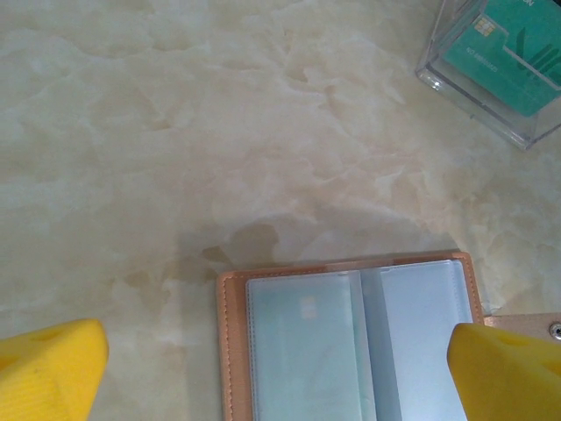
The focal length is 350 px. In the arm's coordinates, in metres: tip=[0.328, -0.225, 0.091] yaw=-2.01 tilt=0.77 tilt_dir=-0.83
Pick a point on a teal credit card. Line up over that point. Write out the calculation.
Teal credit card: pixel (507, 52)
Going straight down, the gripper lands at: (222, 321)
Gap right in the image ~ 0.174 m
Gap up in the image ~ 0.169 m
Image right, in the arm's axes = (cos(yaw), sin(yaw)) = (cos(-2.01), sin(-2.01)) = (-0.425, -0.905)
Image up, in the arm's axes = (-sin(yaw), cos(yaw)) = (0.905, -0.425)
Move = gap right * image right + gap up * image up = 0.174 * (-0.425, -0.905) + 0.169 * (0.905, -0.425) = (0.079, -0.229) m
Goal = tip + move = (0.328, -0.225) + (0.079, -0.229) = (0.407, -0.454) m
Distance to move = sqrt(0.079**2 + (-0.229)**2) = 0.242 m
Lined up before moving (within 0.02 m)? 0.242 >= 0.02, so no
